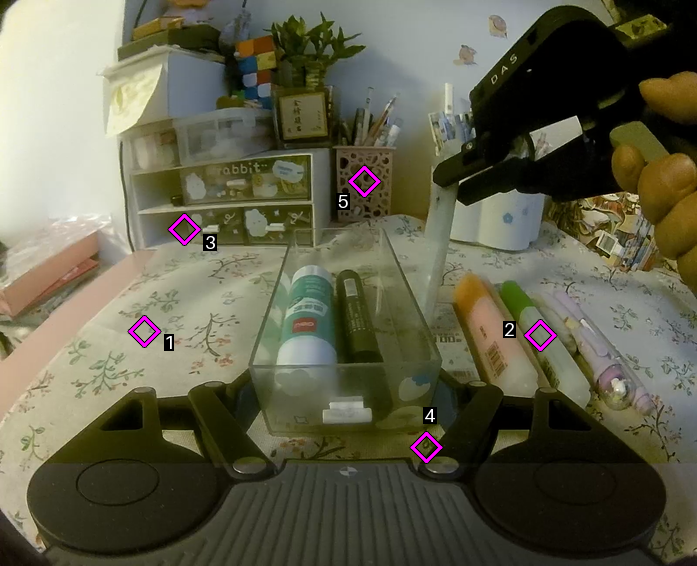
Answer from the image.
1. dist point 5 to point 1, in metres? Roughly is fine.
0.30 metres
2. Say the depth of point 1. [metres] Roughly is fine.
0.20 metres
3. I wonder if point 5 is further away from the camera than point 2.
yep
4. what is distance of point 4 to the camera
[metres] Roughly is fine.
0.13 metres
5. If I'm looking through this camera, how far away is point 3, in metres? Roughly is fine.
0.36 metres
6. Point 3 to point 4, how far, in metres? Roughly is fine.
0.37 metres
